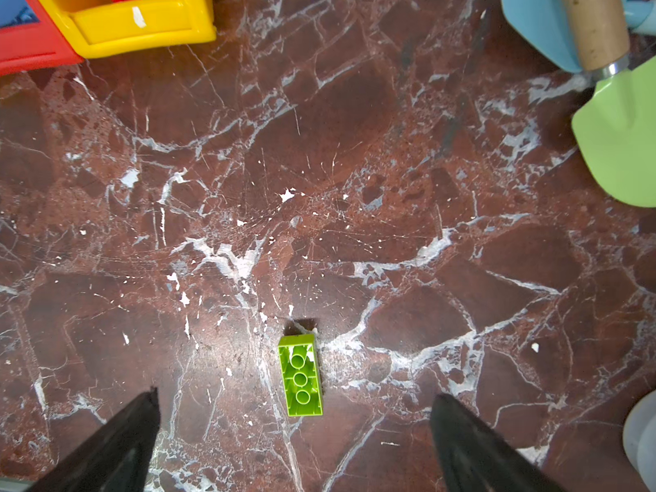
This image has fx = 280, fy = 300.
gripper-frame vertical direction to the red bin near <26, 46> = up
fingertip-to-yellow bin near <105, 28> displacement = left: 140 mm, up: 134 mm and forward: 205 mm
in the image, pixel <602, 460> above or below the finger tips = below
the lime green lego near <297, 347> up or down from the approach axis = down
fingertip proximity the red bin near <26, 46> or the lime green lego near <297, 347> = the lime green lego
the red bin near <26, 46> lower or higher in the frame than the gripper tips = higher
